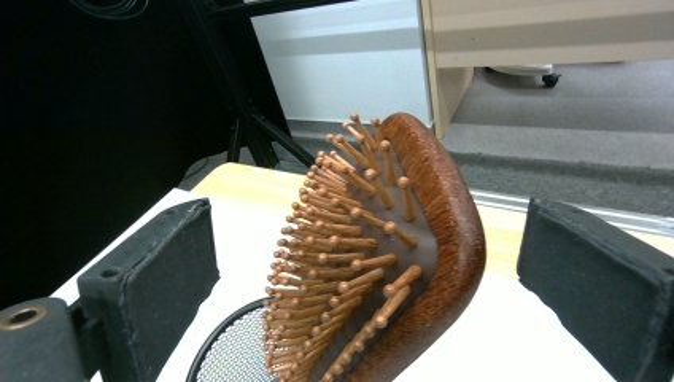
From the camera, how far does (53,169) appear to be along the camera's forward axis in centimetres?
108.6

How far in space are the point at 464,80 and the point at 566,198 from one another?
783 millimetres

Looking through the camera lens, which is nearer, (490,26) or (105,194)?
(490,26)

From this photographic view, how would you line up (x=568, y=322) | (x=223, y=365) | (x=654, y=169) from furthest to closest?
(x=654, y=169)
(x=223, y=365)
(x=568, y=322)

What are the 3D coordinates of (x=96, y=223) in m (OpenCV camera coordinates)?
(-0.857, 0.118, 1.226)

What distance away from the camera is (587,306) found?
0.075m

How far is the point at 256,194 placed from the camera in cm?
50.1

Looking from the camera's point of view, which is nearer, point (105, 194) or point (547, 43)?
point (547, 43)

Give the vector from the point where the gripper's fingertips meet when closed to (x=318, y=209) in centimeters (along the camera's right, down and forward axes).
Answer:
(-1.5, 0.0, 0.3)

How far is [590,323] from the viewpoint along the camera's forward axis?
75 millimetres

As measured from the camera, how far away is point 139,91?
126.9 cm

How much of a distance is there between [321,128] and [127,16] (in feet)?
2.942

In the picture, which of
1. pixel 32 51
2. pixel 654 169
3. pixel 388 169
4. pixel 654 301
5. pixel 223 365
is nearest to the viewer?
pixel 654 301

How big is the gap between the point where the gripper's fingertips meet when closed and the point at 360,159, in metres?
0.018

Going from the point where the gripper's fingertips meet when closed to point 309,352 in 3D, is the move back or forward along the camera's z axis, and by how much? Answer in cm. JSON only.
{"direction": "back", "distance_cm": 1.8}

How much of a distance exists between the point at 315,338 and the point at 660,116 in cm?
170.3

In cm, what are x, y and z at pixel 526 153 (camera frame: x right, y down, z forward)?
(72.5, -14.0, 130.5)

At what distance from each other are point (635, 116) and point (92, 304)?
5.666ft

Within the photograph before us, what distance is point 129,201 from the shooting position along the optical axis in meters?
1.319

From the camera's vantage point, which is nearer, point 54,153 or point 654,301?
point 654,301

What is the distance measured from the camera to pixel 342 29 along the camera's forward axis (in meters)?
1.331

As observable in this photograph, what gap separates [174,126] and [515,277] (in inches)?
56.19

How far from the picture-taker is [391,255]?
97 millimetres

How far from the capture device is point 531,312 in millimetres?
263

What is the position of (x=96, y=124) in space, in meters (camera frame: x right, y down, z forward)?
(-0.820, -0.224, 1.172)

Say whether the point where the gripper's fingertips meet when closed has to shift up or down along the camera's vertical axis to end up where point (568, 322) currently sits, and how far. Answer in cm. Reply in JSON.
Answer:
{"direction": "down", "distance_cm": 2.5}

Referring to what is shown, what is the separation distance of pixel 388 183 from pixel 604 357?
0.217ft
